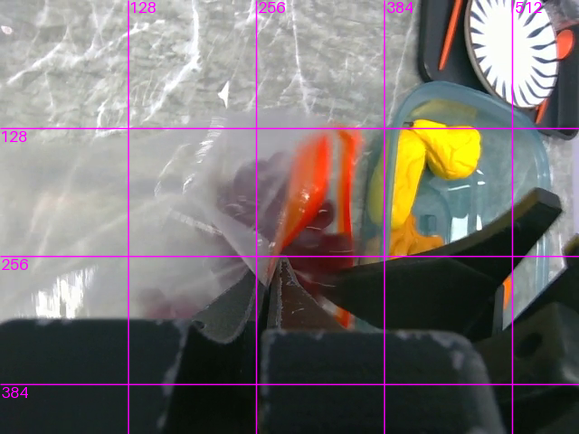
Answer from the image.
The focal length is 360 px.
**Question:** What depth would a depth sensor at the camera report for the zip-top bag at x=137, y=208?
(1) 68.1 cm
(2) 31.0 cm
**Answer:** (2)

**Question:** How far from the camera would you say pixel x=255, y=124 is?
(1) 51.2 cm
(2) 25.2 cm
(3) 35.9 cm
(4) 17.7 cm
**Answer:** (3)

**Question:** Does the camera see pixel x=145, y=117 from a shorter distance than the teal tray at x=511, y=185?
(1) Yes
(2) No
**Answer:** (1)

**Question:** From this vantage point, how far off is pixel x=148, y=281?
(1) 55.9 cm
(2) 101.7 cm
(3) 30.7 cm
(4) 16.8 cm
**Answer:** (3)

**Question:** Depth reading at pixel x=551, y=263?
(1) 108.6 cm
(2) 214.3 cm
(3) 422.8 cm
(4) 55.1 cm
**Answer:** (4)

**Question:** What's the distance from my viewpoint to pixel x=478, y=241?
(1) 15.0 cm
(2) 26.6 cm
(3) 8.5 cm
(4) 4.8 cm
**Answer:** (1)

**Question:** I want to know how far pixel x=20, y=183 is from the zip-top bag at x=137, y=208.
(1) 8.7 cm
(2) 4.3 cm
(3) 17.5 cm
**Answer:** (1)

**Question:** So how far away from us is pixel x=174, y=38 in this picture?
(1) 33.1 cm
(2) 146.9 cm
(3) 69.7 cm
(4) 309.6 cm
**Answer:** (1)

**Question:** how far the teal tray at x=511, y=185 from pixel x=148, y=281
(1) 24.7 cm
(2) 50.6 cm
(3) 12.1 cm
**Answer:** (2)

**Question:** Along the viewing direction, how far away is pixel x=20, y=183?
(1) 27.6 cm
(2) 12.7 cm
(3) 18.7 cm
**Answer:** (1)

